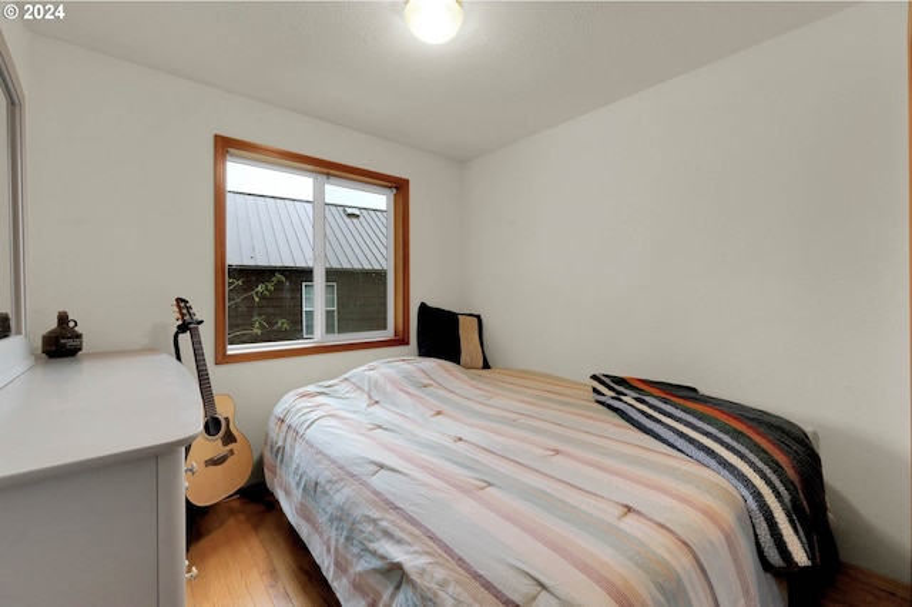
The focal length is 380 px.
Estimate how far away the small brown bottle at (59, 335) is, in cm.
155.5
